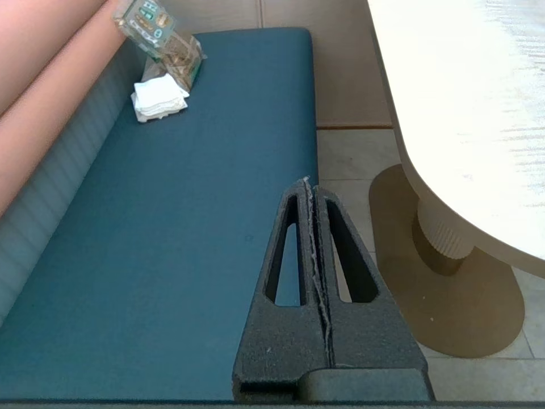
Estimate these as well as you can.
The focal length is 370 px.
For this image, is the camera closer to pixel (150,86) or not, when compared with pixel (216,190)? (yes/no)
No.
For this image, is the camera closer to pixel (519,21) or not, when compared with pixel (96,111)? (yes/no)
Yes.
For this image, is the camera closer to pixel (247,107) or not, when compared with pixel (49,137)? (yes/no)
No.
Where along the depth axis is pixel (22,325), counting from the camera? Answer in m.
0.601 m or so.
